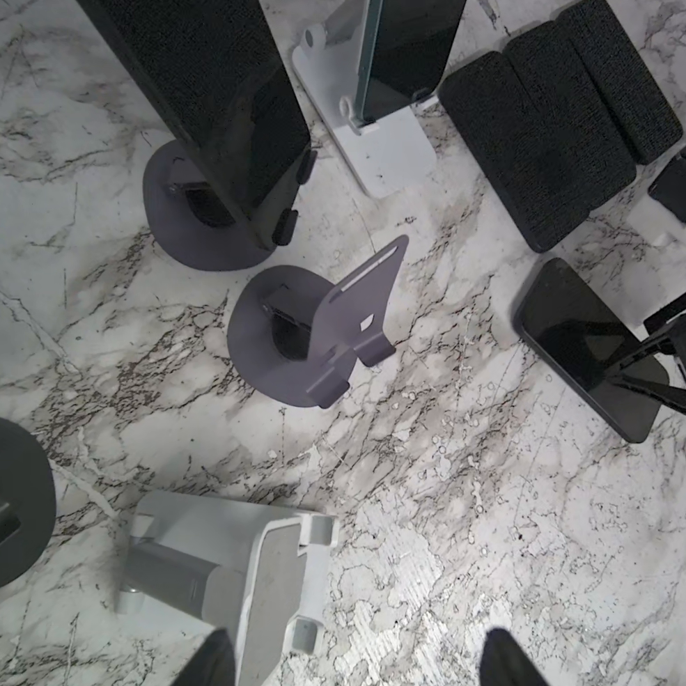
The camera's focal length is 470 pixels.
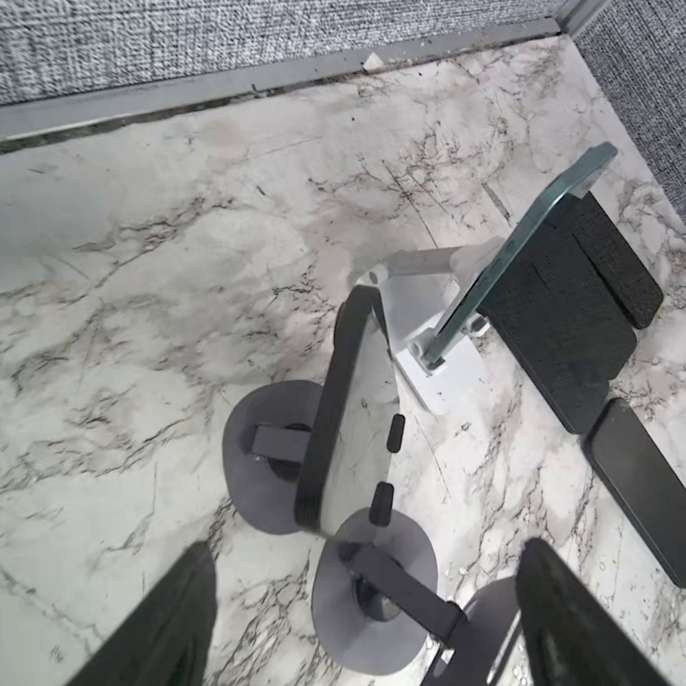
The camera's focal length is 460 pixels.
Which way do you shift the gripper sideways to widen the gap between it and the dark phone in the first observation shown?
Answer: Right.
